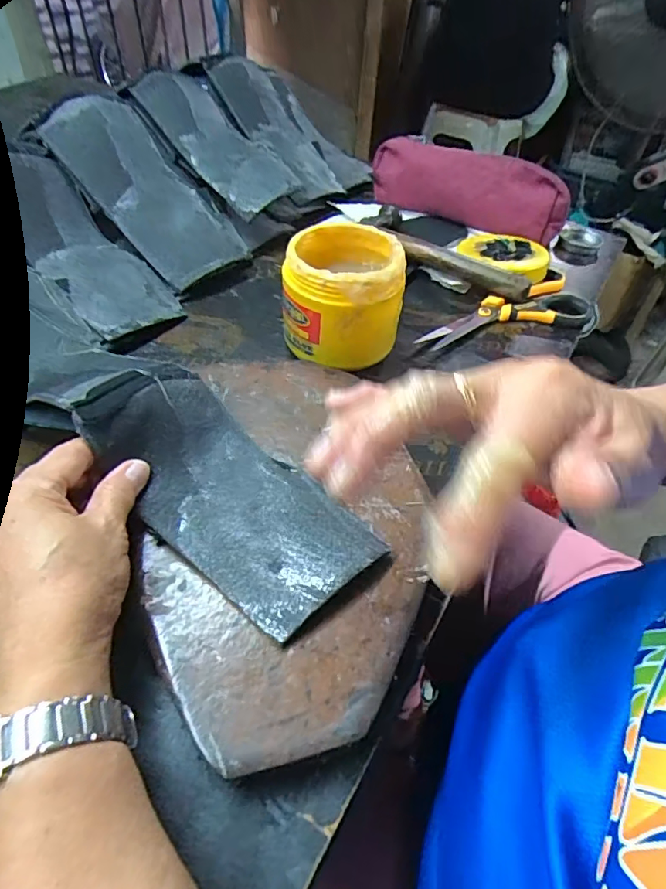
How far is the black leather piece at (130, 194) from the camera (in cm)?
48.3
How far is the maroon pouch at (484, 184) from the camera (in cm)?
59.2
